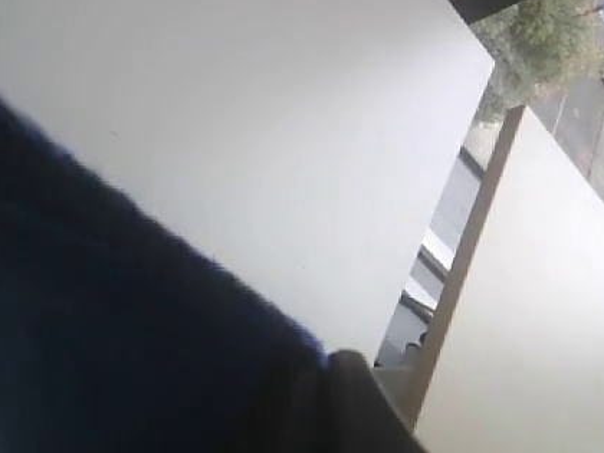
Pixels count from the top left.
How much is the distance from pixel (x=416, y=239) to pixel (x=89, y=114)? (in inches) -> 12.2 in
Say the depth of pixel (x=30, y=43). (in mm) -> 440 mm
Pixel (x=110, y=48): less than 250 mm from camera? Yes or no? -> no
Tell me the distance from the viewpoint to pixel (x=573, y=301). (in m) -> 0.793 m
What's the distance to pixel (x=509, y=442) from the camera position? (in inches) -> 26.9 in
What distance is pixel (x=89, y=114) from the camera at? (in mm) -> 456 mm
